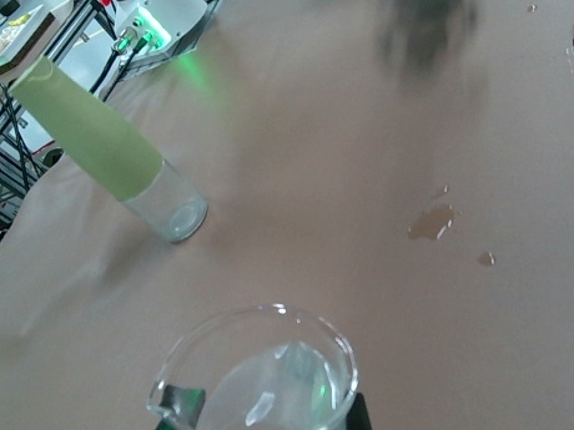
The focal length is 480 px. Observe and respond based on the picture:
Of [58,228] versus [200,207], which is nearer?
[200,207]

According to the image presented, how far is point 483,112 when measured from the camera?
0.461 m

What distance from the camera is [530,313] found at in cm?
32.3

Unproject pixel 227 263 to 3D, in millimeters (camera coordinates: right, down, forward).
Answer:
(-63, 53, 518)

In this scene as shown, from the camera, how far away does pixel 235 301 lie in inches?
18.83

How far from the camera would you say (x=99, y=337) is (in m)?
0.555

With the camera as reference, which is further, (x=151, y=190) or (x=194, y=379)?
(x=151, y=190)

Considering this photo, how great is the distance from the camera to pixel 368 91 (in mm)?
576

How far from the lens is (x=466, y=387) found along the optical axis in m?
0.315

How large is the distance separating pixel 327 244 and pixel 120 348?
25.7 centimetres

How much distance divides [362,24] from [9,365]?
2.132 feet

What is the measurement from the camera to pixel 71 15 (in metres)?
1.780

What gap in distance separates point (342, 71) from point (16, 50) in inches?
60.04

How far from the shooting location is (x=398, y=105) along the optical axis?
53.1cm

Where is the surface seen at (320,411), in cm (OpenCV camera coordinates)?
(1.1, 6.3, 15.0)

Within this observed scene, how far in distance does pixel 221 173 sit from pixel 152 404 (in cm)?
50.1
